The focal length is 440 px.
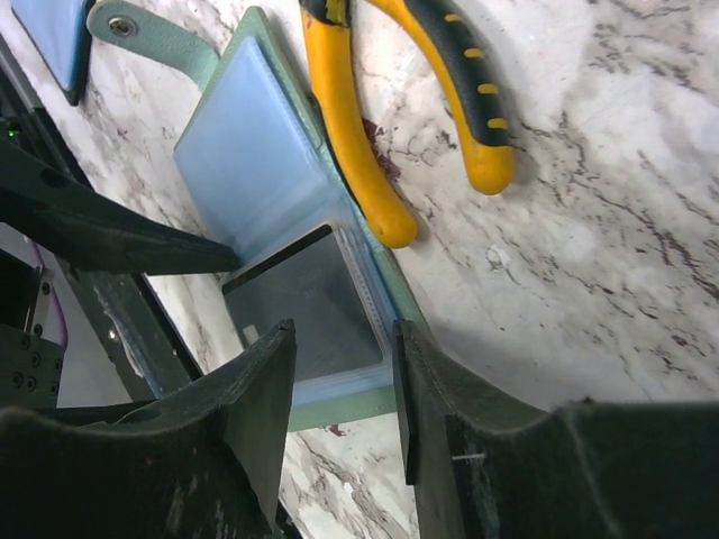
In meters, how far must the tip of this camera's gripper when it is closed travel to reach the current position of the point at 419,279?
0.031

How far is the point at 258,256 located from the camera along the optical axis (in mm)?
196

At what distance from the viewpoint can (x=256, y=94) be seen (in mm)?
168

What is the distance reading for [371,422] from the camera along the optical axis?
0.626 ft

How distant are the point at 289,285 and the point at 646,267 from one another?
12.6 centimetres

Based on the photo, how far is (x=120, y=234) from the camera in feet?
0.581

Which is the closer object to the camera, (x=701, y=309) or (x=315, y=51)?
(x=701, y=309)

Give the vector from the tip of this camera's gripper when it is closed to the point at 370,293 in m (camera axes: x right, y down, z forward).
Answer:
(0.008, -0.012, 0.010)

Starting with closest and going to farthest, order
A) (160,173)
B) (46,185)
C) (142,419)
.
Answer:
(142,419), (46,185), (160,173)

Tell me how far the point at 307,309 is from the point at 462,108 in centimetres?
10.1

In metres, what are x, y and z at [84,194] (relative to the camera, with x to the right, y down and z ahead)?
(-0.109, -0.031, 0.171)

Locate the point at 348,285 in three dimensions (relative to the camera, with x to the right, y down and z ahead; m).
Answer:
(-0.005, 0.005, 0.163)

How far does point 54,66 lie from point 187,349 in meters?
0.209

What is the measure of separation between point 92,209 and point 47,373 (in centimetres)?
7.6

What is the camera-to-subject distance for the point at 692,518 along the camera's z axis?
2.9cm

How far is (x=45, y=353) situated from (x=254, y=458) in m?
0.148

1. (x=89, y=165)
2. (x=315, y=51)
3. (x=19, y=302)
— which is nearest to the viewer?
(x=315, y=51)

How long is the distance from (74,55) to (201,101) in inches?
5.57

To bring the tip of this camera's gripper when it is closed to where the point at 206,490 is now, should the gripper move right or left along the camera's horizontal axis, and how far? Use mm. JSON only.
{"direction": "left", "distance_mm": 18}

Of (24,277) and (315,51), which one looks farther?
(24,277)

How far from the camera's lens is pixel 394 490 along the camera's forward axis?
19.3 cm

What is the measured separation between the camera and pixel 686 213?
0.099m

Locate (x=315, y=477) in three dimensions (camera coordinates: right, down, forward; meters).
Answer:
(-0.026, 0.109, 0.233)

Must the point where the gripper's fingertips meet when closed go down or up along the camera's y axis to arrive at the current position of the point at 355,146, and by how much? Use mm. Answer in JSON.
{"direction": "up", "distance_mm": 60}

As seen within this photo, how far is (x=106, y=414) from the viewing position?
151 mm

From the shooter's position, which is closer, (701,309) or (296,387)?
(701,309)

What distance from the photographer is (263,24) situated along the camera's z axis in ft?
0.525
